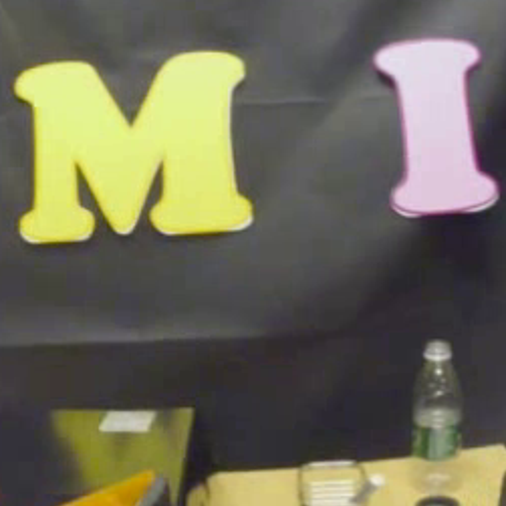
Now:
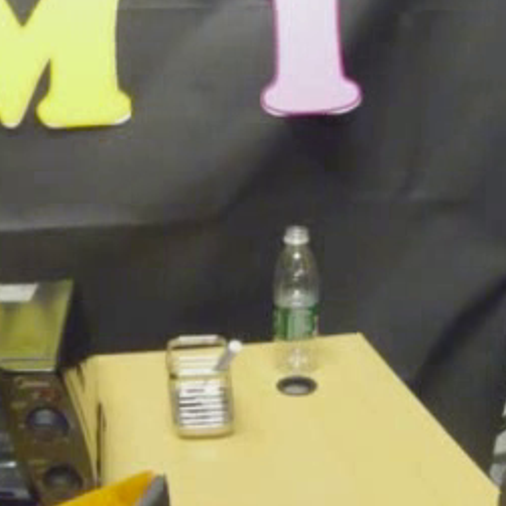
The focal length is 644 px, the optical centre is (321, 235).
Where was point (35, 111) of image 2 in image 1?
[149, 217]
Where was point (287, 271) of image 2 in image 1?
[427, 387]
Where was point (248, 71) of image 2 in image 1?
[376, 169]
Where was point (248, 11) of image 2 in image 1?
[371, 102]
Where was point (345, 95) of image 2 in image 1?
[481, 192]
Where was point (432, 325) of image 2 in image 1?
out of view
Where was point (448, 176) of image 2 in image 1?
out of view
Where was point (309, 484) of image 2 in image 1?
out of view
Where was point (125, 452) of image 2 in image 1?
out of view
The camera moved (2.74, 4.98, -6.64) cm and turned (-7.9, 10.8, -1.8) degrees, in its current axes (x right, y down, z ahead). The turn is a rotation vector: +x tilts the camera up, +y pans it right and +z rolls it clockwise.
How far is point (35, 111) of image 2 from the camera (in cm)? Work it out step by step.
In image 1: (149, 217)
Lens distortion: too large to triangulate
Depth ≈ 94.0 cm
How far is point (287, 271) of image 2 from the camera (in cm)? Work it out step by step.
In image 1: (427, 387)
Lens distortion: too large to triangulate
Depth ≈ 89.3 cm
